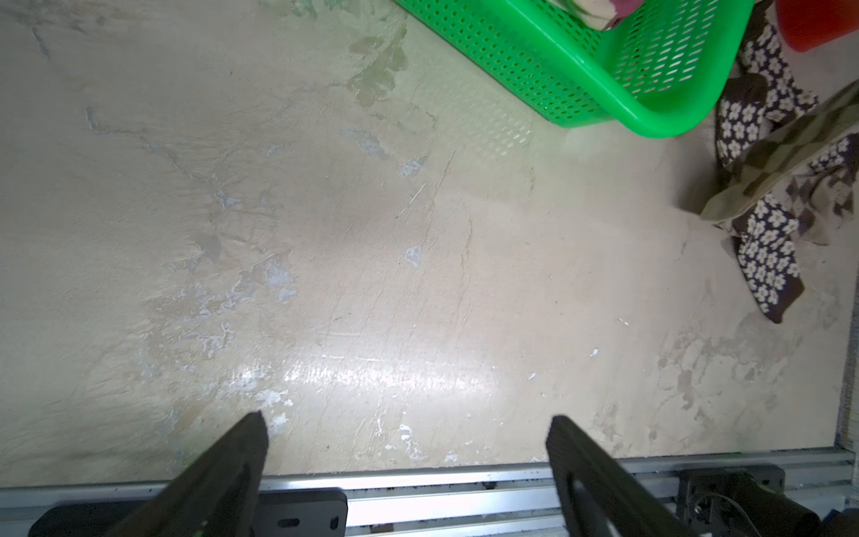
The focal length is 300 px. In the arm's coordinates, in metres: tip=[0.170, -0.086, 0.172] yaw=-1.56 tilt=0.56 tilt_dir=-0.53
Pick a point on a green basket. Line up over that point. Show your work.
Green basket: pixel (645, 73)
Spot straight below the gripper: (357, 327)
Gap right in the picture ≈ 0.249 m
Gap up in the picture ≈ 0.206 m
Picture right, in the arm's axes = (cos(yaw), sin(yaw)) = (cos(-1.56), sin(-1.56)) = (0.011, -1.000)
Picture up, in the arm's axes = (-sin(yaw), cos(yaw)) = (1.000, 0.011)
Move = gap right · picture right + gap up · picture up = 0.249 · (0.011, -1.000) + 0.206 · (1.000, 0.011) = (0.209, -0.247) m
Goal = tip + move = (0.170, -0.086) + (0.209, -0.247) = (0.379, -0.333) m
Distance to move = √(0.209² + (-0.247)²) = 0.324 m
Lined up already (within 0.02 m)? 0.324 ≥ 0.02, so no
